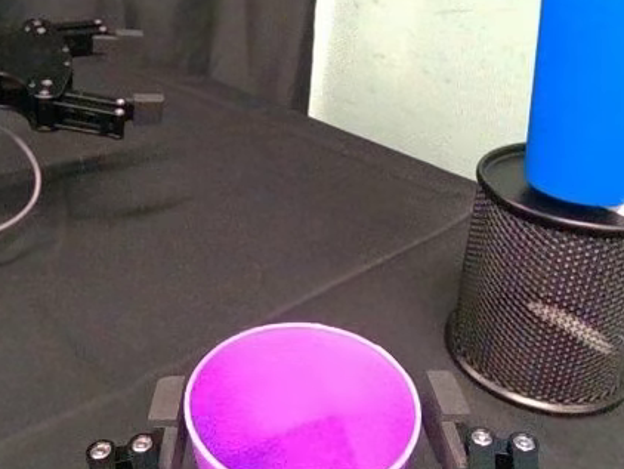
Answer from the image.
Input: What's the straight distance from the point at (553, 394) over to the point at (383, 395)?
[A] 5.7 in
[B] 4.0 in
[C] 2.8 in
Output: [A] 5.7 in
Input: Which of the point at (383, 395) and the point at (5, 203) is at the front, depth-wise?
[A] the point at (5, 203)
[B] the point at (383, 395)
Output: [B] the point at (383, 395)
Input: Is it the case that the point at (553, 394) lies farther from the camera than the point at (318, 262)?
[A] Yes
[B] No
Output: [B] No
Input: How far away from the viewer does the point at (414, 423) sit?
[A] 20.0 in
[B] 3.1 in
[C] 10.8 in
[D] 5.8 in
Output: [D] 5.8 in
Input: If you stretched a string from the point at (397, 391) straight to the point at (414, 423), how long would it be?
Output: 0.5 in.
